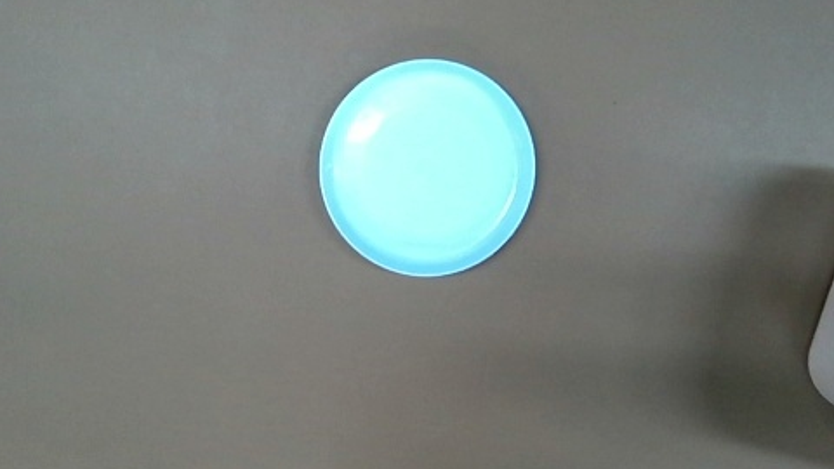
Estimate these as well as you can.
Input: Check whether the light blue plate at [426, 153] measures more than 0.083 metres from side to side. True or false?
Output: True
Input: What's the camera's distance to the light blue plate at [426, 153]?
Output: The light blue plate at [426, 153] has a depth from the camera of 58.9 centimetres.
